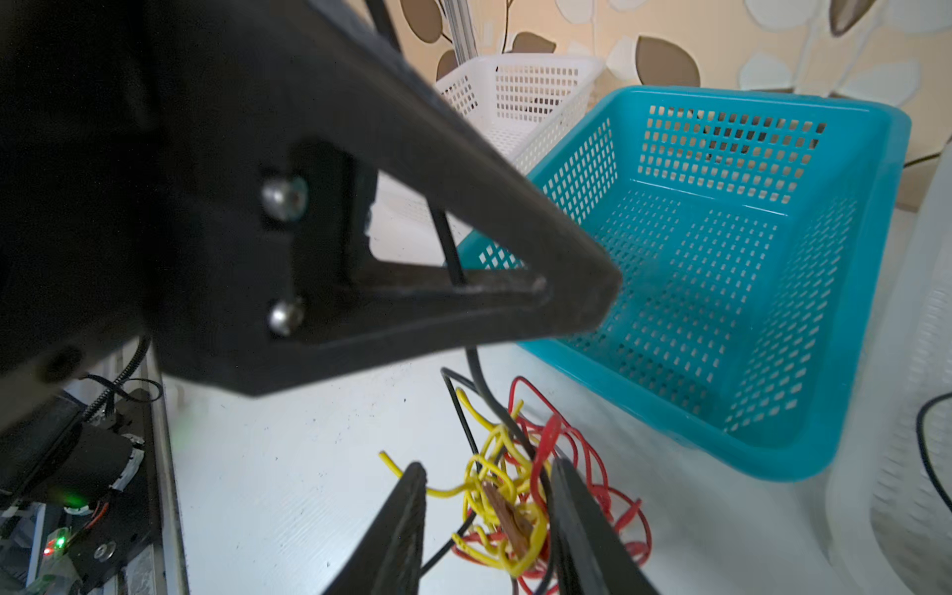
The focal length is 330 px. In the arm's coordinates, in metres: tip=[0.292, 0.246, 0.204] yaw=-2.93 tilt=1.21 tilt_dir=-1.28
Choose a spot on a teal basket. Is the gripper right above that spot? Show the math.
Teal basket: at (732, 195)
Where the gripper would land: (537, 558)
Offset right in the picture: about 0.261 m
Offset up in the picture: about 0.310 m
Picture right, in the arm's axes = (cos(yaw), sin(yaw)) = (cos(-2.93), sin(-2.93)) = (-0.978, -0.210)
Picture up, in the arm's axes = (-sin(yaw), cos(yaw)) = (0.210, -0.978)
Move = offset right * picture right + offset up * picture up = 0.261 * (-0.978, -0.210) + 0.310 * (0.210, -0.978) = (-0.190, -0.358) m
Goal = tip + move = (0.292, 0.246) + (-0.190, -0.358) = (0.102, -0.112) m
Length of the move = sqrt((-0.190)^2 + (-0.358)^2) = 0.405 m
Lined up (within 0.02 m)? 0.405 >= 0.02, so no
